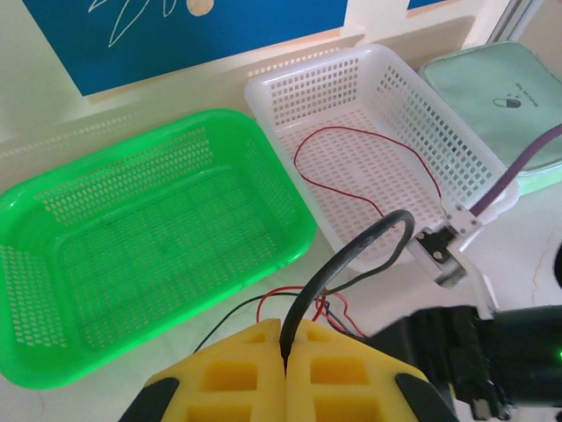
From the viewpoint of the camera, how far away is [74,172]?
455 millimetres

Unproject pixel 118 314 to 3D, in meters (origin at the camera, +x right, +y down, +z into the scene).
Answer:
(-0.216, 0.137, 0.453)

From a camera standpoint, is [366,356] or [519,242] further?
[519,242]

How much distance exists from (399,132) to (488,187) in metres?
0.176

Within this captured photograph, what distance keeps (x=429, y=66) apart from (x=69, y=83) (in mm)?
550

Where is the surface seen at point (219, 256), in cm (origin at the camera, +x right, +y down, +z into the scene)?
(-8.8, 6.5, 49.5)

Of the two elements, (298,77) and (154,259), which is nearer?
(154,259)

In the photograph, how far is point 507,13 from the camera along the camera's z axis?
69.0 cm

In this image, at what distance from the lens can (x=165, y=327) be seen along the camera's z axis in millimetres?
358

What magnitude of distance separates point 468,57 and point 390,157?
0.730 ft

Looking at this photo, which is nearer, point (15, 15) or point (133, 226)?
point (15, 15)

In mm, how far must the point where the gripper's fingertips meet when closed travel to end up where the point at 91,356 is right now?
334

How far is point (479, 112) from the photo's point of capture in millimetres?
527

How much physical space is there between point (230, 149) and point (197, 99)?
0.106 meters

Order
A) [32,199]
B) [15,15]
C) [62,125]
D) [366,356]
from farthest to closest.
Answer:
[62,125] > [32,199] > [15,15] > [366,356]

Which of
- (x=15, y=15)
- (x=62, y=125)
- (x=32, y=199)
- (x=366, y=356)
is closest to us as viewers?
(x=366, y=356)

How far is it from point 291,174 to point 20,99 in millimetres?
368

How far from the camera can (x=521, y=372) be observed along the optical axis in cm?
19.3

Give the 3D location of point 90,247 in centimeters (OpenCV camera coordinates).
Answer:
(-27.7, 5.4, 49.8)

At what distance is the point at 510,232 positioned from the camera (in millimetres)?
522

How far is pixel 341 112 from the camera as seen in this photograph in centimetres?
63.1

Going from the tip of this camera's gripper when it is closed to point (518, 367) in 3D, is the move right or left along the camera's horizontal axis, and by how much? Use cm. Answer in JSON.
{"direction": "right", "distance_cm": 13.3}

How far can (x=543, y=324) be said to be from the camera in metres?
0.199

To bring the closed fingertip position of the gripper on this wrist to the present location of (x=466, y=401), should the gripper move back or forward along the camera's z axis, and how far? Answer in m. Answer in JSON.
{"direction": "forward", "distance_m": 0.098}

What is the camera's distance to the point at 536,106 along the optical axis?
1.744ft

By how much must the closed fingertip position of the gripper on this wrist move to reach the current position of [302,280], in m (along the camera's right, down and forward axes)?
(0.028, 0.063, 0.389)

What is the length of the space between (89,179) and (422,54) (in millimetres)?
658
